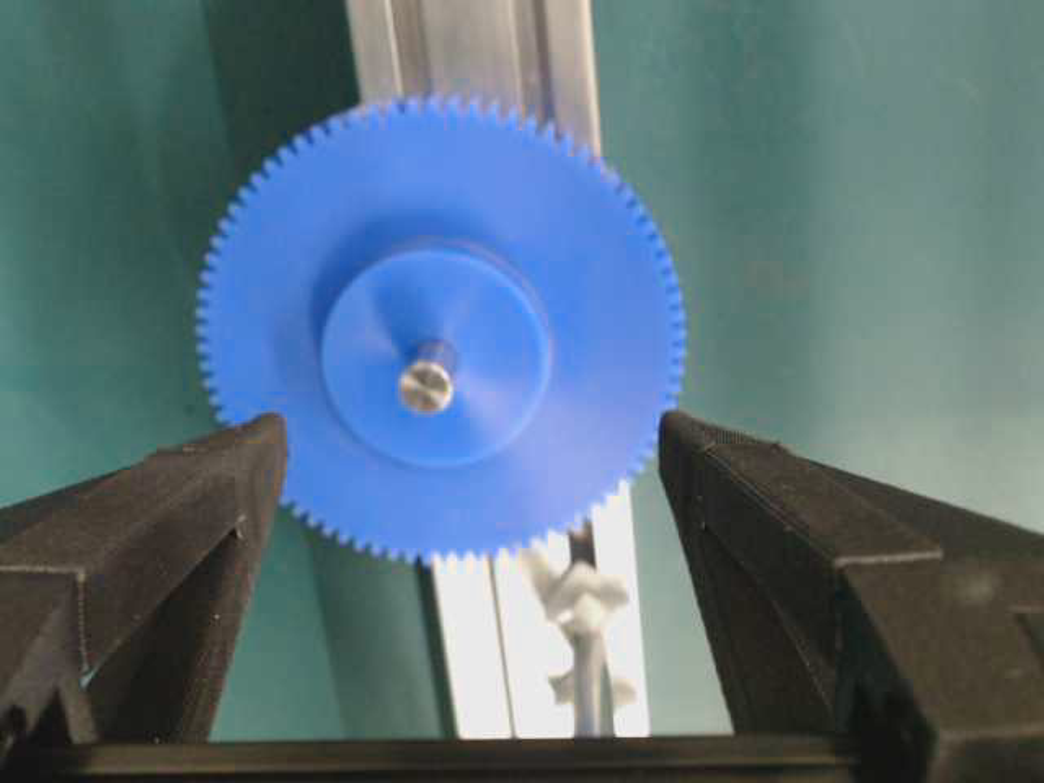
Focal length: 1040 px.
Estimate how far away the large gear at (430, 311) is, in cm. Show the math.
Physical size ≈ 12.0 cm
Edges: (298, 139), (586, 514)
Size in pixels = √((586 - 298)² + (514 - 139)²) = 473 px
Depth = focal length · physical size / size in pixels = 1040 · 12.0 / 473 = 26.4 cm
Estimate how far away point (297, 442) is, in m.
0.269
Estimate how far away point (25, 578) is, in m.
0.097
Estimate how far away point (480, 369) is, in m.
0.249
